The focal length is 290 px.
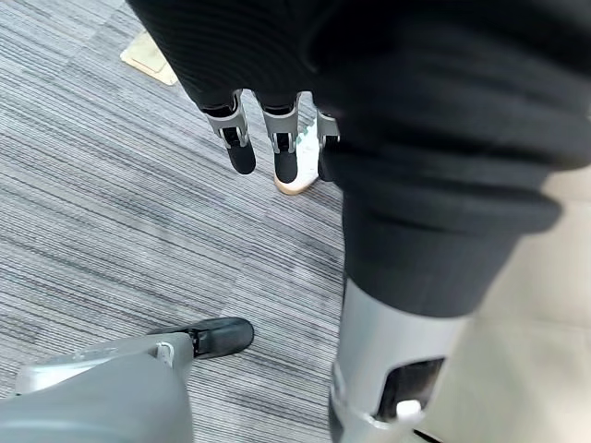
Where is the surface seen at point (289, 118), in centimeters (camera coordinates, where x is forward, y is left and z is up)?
(16.1, 0.7, 6.7)

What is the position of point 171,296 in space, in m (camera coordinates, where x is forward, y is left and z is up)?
(0.554, 0.250, -0.112)

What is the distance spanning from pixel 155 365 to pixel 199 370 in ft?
1.194

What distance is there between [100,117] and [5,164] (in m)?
0.184

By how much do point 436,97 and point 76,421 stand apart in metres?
0.185

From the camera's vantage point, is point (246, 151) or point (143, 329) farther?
point (143, 329)

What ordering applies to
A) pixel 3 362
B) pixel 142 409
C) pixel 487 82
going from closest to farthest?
pixel 487 82, pixel 142 409, pixel 3 362

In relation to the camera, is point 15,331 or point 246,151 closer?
point 246,151

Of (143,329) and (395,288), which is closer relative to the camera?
(395,288)

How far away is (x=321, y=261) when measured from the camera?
2.183 ft

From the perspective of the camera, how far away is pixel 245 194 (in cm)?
64.4

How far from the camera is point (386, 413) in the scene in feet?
0.239

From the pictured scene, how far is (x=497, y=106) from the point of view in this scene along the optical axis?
45 mm

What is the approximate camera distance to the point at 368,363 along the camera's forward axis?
71 millimetres

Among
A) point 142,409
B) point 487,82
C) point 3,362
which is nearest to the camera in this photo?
point 487,82

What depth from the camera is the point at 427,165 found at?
0.051 metres

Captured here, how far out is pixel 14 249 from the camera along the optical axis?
0.498 meters

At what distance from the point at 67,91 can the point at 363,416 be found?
0.781 m

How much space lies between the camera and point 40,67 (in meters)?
0.576

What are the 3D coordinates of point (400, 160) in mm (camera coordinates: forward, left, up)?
(53, -18, 14)

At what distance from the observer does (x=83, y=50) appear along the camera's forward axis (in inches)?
24.07

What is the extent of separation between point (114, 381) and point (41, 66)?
2.356ft

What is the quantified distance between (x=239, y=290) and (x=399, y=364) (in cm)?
55.3
